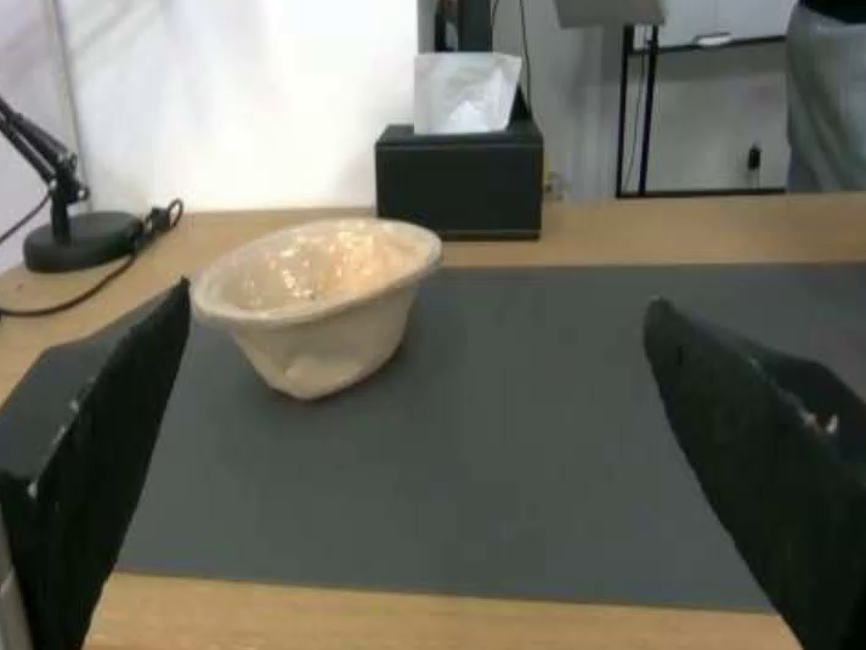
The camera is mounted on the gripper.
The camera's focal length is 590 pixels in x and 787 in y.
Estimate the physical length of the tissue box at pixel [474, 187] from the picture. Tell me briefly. Approximately 0.197 meters.
